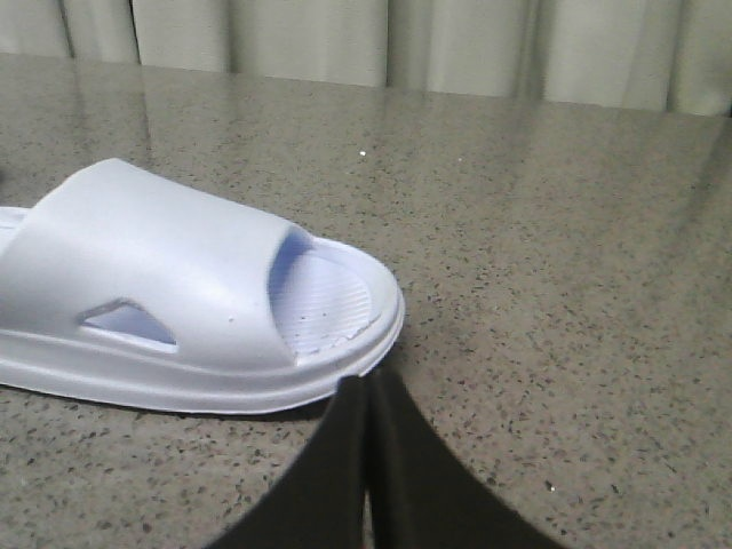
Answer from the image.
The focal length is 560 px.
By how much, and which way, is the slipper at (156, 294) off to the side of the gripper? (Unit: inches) 2.6 in to the left.
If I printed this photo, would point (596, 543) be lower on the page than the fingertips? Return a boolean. True.
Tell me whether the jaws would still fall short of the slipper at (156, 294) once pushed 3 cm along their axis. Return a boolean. True
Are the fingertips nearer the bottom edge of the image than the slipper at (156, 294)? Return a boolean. True.
